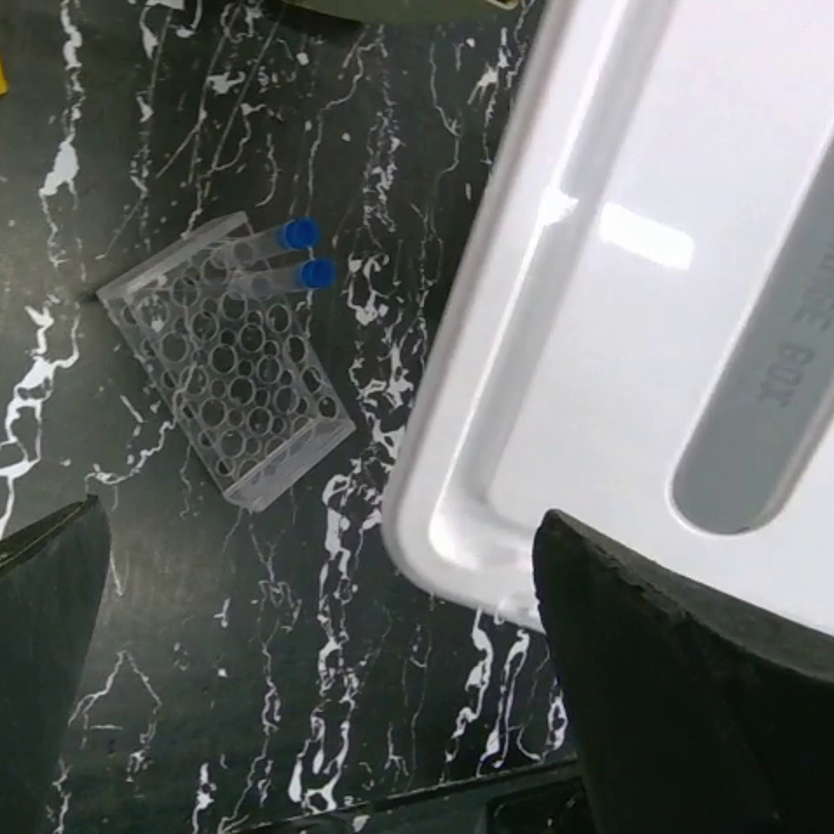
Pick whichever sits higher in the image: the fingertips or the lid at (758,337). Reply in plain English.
The lid at (758,337) is higher in the image.
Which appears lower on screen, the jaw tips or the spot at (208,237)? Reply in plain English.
In the picture, the jaw tips appear lower than the spot at (208,237).
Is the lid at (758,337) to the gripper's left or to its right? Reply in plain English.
Right, that's it.
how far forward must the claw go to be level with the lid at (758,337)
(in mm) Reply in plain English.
Approx. 91 mm.
